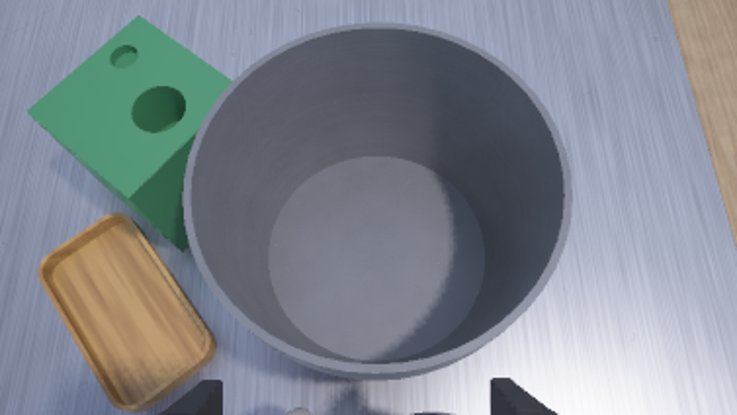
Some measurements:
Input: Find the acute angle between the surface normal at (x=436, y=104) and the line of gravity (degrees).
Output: 82
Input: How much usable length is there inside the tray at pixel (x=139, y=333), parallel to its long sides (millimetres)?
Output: 99
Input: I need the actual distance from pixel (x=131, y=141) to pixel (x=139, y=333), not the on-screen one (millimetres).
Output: 106
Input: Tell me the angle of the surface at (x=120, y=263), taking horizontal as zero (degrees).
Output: 0
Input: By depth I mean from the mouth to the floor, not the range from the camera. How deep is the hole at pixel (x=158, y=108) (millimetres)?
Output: 31
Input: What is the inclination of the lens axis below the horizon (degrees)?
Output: 66
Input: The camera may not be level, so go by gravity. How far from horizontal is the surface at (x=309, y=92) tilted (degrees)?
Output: 84
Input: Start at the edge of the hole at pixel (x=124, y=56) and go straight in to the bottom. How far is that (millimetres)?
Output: 5
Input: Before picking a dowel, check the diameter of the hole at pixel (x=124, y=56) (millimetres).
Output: 14
